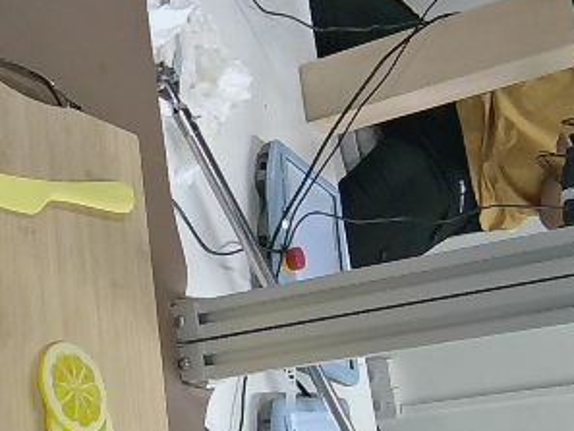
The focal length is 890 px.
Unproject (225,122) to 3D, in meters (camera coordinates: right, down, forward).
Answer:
(-0.077, -0.115, 1.115)

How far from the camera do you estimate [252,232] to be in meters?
1.111

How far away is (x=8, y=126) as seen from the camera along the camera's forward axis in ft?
1.795

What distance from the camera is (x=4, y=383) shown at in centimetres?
49.3

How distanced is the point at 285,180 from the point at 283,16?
1.077ft

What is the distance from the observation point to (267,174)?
1150 millimetres

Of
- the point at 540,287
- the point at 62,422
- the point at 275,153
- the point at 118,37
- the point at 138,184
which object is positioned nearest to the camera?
the point at 62,422

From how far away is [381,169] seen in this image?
168.3 centimetres

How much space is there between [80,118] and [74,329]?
0.152m

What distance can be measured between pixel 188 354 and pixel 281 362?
7.8cm

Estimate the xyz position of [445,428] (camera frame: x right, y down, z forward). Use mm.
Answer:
(452, 610, 2576)

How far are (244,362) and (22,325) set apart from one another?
0.197m

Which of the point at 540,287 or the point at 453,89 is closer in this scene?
the point at 540,287

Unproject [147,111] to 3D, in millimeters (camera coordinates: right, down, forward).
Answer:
(-116, -87, 742)

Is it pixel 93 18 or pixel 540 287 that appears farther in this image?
pixel 93 18

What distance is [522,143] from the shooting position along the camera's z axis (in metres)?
1.712

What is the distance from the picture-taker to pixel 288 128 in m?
1.307

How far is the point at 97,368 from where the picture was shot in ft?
1.880

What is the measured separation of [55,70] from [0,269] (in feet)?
0.604

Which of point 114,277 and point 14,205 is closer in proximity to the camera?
point 14,205

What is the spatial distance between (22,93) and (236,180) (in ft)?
1.759

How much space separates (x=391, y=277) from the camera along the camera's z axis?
626 mm

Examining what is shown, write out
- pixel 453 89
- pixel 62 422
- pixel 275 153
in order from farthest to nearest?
pixel 453 89 > pixel 275 153 > pixel 62 422
